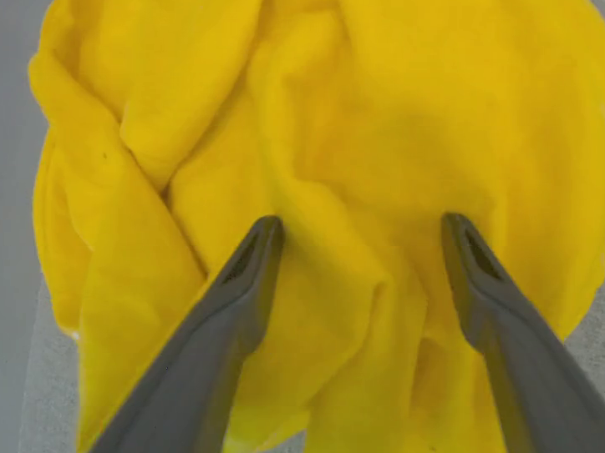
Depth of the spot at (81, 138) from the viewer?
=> 5.4 in
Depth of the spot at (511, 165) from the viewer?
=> 4.2 in
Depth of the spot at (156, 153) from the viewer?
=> 5.1 in
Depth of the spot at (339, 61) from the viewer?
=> 4.6 in
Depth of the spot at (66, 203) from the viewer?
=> 5.6 in
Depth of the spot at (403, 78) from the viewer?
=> 4.2 in
